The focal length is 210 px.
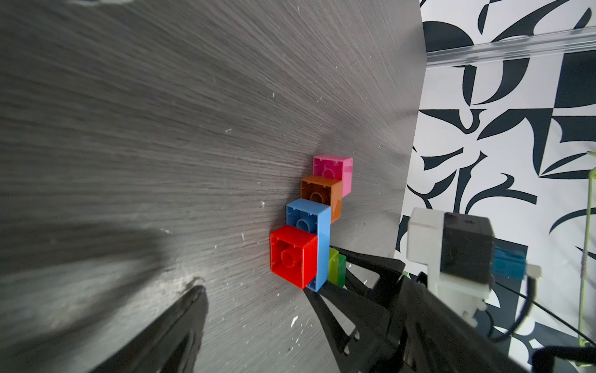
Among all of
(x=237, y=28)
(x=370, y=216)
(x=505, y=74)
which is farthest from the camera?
(x=505, y=74)

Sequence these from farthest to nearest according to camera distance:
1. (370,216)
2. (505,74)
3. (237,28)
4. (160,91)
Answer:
(505,74) > (370,216) > (237,28) > (160,91)

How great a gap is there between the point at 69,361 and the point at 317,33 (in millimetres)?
222

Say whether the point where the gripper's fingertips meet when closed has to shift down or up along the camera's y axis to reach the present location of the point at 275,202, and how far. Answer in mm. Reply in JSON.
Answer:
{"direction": "up", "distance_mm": 34}

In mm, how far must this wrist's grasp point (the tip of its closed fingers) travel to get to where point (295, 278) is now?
59

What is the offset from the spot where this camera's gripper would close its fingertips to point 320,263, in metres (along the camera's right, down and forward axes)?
(0.013, 0.010, 0.066)

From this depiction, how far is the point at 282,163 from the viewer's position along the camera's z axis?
159mm

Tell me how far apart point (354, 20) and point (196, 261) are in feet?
0.82

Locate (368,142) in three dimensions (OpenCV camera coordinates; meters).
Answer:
(0.097, -0.051, 0.310)

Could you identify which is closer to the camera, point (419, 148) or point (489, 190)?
point (489, 190)

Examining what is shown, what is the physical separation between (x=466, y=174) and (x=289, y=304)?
0.64 meters

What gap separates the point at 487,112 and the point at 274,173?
71.1cm

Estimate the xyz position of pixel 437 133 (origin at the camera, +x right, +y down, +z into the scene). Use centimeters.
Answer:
(41.6, -13.3, 64.9)

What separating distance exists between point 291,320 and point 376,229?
0.28 meters

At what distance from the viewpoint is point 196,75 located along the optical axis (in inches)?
3.89

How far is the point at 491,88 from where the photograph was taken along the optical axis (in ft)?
1.93

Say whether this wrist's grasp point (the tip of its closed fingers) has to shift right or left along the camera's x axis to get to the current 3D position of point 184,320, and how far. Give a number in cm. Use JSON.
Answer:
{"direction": "left", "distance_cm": 4.6}

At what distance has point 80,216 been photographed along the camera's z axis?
0.243 feet

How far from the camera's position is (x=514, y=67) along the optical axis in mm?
563

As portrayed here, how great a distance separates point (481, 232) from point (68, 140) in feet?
0.64

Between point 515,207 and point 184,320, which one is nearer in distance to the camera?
point 184,320

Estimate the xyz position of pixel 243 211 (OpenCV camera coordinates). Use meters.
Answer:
(-0.039, 0.020, 0.135)

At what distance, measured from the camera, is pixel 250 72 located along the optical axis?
0.404 ft

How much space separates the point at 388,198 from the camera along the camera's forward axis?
473mm

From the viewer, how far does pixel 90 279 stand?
7.9cm

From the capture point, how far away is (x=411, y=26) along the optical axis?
0.42 meters

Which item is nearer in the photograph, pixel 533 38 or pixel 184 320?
pixel 184 320
